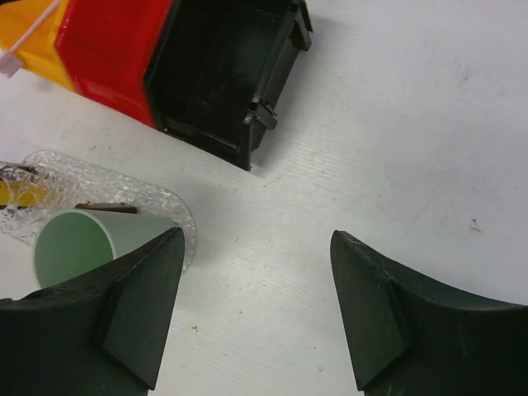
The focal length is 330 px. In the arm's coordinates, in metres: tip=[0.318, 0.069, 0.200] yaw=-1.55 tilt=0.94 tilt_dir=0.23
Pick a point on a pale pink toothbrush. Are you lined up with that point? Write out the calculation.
Pale pink toothbrush: at (13, 63)
Going straight down, the gripper lands at: (310, 222)
Offset right in the image ≈ -0.357 m
Offset up in the image ≈ 0.193 m
Image right, in the arm's axes = (cos(yaw), sin(yaw)) = (cos(-1.55), sin(-1.55)) = (0.021, -1.000)
Image up, in the arm's axes = (-sin(yaw), cos(yaw)) = (1.000, 0.021)
Move = offset right × image right + offset up × image up = -0.357 × (0.021, -1.000) + 0.193 × (1.000, 0.021) = (0.186, 0.361) m
Goal = tip + move = (0.318, 0.069) + (0.186, 0.361) = (0.504, 0.430) m
Length of the move = √(0.186² + 0.361²) = 0.406 m
Lined up (within 0.02 m)? 0.406 ≥ 0.02, so no
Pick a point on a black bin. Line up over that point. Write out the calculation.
Black bin: at (224, 57)
Going straight down, the gripper lands at: (310, 222)
Offset right in the image ≈ -0.095 m
Offset up in the image ≈ 0.188 m
Image right, in the arm's axes = (cos(yaw), sin(yaw)) = (cos(-1.55), sin(-1.55)) = (0.021, -1.000)
Image up, in the arm's axes = (-sin(yaw), cos(yaw)) = (1.000, 0.021)
Move = offset right × image right + offset up × image up = -0.095 × (0.021, -1.000) + 0.188 × (1.000, 0.021) = (0.186, 0.099) m
Goal = tip + move = (0.318, 0.069) + (0.186, 0.099) = (0.504, 0.168) m
Length of the move = √(0.186² + 0.099²) = 0.211 m
Lined up before moving (within 0.02 m)? 0.211 ≥ 0.02, so no
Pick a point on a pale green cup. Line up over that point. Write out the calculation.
Pale green cup: at (77, 241)
Going straight down, the gripper lands at: (310, 222)
Offset right in the image ≈ -0.208 m
Offset up in the image ≈ -0.018 m
Image right, in the arm's axes = (cos(yaw), sin(yaw)) = (cos(-1.55), sin(-1.55)) = (0.021, -1.000)
Image up, in the arm's axes = (-sin(yaw), cos(yaw)) = (1.000, 0.021)
Move = offset right × image right + offset up × image up = -0.208 × (0.021, -1.000) + (-0.018) × (1.000, 0.021) = (-0.022, 0.208) m
Goal = tip + move = (0.318, 0.069) + (-0.022, 0.208) = (0.296, 0.277) m
Length of the move = √((-0.022)² + 0.208²) = 0.209 m
Lined up before moving (within 0.02 m)? 0.209 ≥ 0.02, so no
